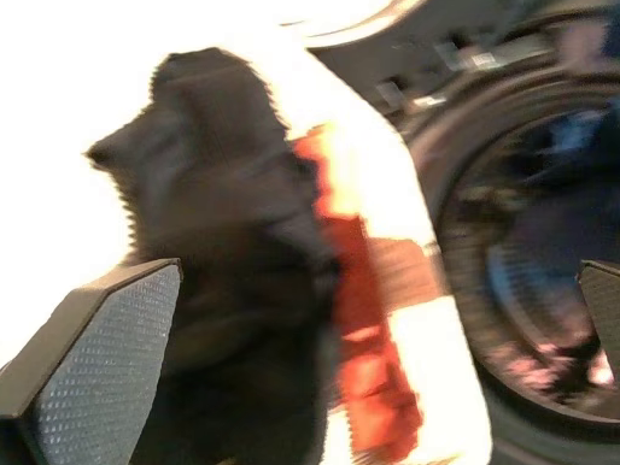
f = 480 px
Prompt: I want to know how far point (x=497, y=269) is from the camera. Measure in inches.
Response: 19.4

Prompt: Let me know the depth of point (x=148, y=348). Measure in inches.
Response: 3.8

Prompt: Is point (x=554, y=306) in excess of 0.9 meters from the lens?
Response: no

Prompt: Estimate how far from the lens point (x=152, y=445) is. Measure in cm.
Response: 20.5

